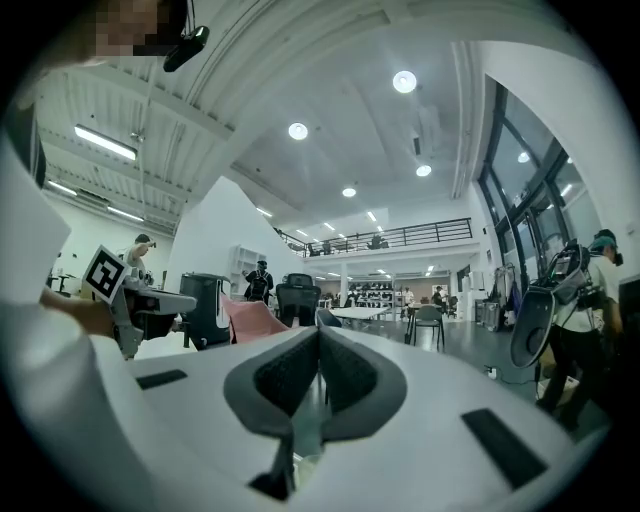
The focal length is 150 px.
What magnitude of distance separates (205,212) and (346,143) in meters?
4.65

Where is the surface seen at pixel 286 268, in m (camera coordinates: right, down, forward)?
(-1.104, 0.487, 4.914)

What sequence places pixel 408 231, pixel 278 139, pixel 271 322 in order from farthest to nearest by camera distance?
pixel 408 231 > pixel 278 139 > pixel 271 322

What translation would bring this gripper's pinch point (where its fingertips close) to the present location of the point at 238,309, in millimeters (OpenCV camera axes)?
(-614, 373, 928)

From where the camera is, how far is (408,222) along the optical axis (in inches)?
217.17

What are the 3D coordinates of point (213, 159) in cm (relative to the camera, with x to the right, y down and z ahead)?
(-130.0, -115.6, 144.2)

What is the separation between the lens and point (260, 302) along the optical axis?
3.338ft

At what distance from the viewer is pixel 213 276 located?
1980 mm

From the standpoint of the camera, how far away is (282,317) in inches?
66.33

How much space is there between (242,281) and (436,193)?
7.55 m

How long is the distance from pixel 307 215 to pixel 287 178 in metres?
2.67

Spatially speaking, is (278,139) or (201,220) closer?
(201,220)

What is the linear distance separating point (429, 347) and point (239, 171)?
327.82 inches

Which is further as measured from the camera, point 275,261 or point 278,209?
point 278,209

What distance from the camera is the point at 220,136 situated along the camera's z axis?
46.18 inches

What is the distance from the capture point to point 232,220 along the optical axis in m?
3.33

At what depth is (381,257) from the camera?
5618 millimetres

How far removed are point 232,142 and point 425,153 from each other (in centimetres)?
522.5

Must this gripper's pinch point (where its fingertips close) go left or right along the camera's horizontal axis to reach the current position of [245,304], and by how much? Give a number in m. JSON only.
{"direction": "left", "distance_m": 0.549}

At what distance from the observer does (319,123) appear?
3.75m

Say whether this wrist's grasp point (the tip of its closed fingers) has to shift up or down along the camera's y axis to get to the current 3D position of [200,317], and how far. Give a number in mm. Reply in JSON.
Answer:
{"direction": "down", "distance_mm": 855}

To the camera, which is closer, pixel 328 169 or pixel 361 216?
pixel 328 169

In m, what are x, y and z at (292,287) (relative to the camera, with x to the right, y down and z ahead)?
(-0.306, 0.377, 1.650)

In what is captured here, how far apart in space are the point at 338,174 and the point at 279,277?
4.58 metres

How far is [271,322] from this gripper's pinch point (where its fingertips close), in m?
1.13

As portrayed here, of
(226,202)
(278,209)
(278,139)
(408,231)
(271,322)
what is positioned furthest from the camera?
(278,209)

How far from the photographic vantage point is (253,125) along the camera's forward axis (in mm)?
1052
